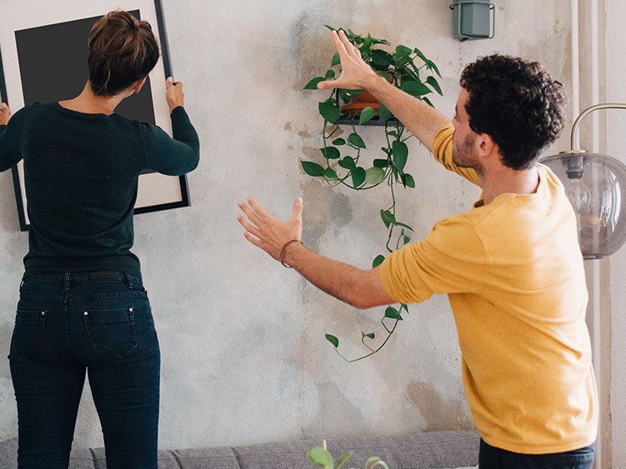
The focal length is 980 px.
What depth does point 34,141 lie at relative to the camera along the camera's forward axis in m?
2.42

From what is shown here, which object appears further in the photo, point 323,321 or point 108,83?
point 323,321

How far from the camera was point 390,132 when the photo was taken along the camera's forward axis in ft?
11.0

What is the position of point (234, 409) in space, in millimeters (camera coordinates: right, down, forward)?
(-260, 580, 3233)

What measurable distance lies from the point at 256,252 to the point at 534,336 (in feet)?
4.86

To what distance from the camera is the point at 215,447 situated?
10.3 ft

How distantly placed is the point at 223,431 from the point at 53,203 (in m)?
1.14

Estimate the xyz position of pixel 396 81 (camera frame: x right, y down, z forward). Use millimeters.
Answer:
(277, -512, 3315)

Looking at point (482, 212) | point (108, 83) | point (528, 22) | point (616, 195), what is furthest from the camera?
point (528, 22)

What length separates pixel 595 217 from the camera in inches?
119

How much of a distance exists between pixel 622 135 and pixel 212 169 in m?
1.53

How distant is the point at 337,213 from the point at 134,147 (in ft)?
3.58

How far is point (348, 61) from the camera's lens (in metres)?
2.69

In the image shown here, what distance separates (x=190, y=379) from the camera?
3.20m

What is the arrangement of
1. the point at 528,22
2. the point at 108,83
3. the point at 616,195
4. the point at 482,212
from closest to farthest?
1. the point at 482,212
2. the point at 108,83
3. the point at 616,195
4. the point at 528,22

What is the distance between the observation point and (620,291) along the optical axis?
3651mm

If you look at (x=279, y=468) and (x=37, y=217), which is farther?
(x=279, y=468)

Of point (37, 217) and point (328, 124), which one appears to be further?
point (328, 124)

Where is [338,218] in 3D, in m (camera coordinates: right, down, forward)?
(0.09, -0.05, 3.40)

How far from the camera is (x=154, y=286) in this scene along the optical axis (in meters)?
3.19

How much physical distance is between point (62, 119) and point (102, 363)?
24.0 inches

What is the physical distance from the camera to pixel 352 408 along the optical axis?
336cm

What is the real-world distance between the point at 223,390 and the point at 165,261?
0.47 metres
